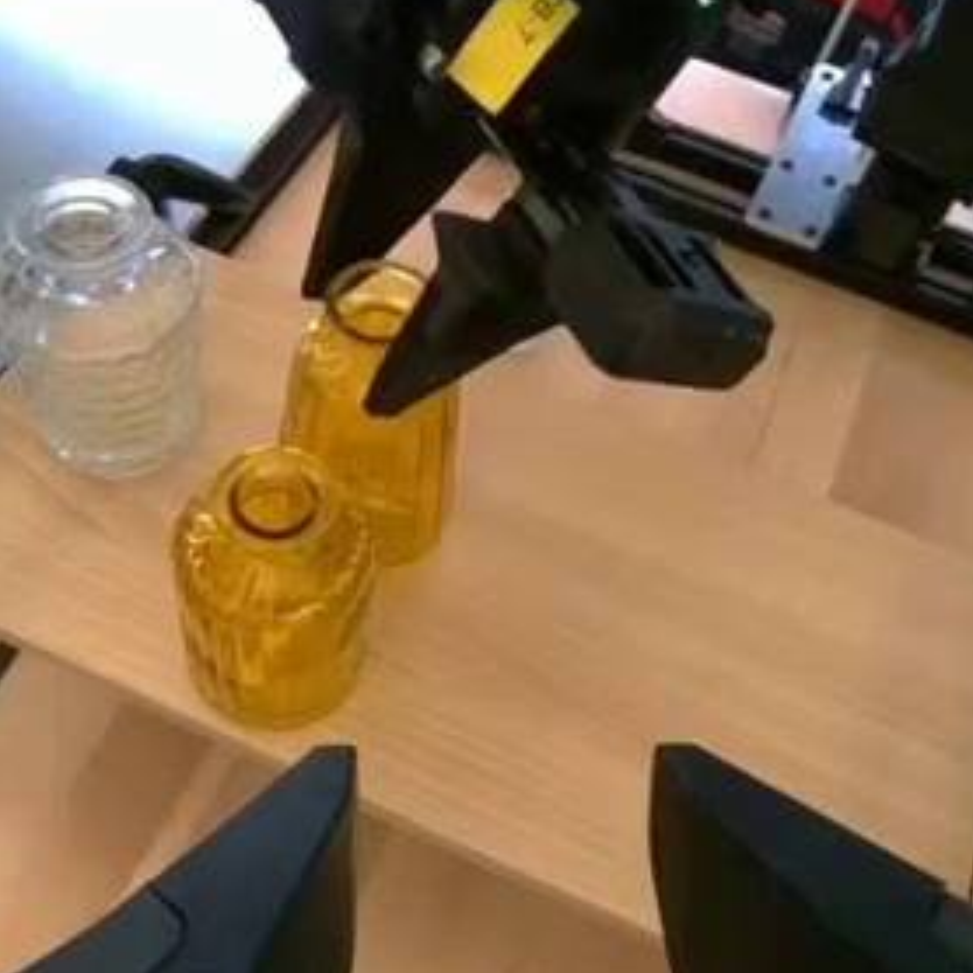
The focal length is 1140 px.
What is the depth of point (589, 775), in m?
0.389
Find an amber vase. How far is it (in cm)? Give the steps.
Pixel: (390, 456)
Endpoints: (286, 406), (457, 419)
Size in the image = sqrt((457 - 286)**2 + (419 - 406)**2) = 171 px
Actual size ~ 5.6 cm
Distance = focal length * actual size / size in the image = 1140 * 5.6 / 171 = 37.3 cm
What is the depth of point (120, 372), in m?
0.378
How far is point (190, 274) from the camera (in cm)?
38.9
